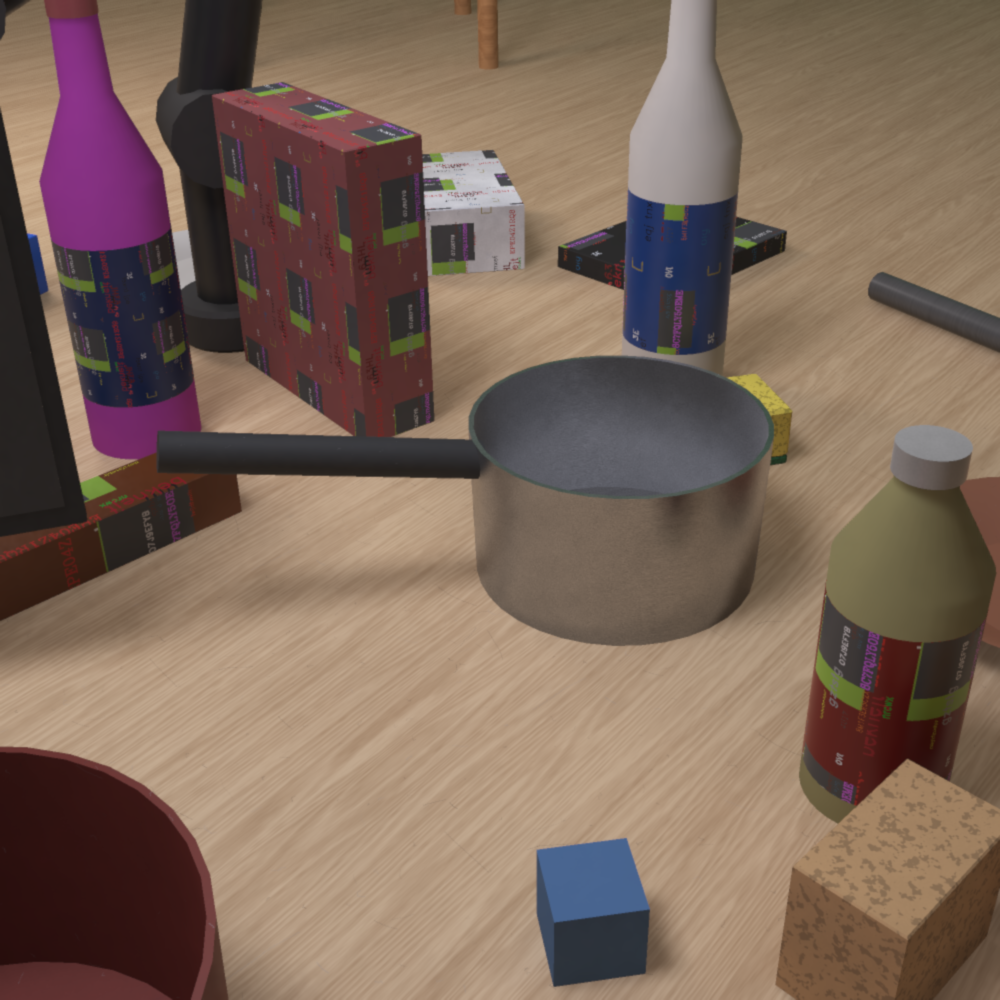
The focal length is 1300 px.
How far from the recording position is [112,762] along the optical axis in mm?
635

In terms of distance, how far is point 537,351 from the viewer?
1.030 metres

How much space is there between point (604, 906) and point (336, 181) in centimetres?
49.3

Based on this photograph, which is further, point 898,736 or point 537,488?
point 537,488

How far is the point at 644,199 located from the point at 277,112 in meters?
0.253

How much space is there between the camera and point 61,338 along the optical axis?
1.064 m

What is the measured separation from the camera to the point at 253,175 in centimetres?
90.4

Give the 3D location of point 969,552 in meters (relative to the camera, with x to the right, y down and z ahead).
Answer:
(0.189, 0.021, 0.523)

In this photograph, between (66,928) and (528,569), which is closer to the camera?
(66,928)

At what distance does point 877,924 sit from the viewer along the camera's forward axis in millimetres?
462

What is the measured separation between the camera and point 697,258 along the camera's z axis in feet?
2.921

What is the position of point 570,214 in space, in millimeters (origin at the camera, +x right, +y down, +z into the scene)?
(71, -286, 1305)

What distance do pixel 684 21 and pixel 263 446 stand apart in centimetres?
40.2

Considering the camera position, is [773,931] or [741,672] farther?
[741,672]

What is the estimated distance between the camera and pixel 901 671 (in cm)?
53.8

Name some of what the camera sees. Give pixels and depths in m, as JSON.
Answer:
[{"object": "bottle", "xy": [113, 251], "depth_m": 0.814}]

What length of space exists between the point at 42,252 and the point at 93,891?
0.872 metres

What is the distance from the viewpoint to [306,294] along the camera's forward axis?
35.40 inches
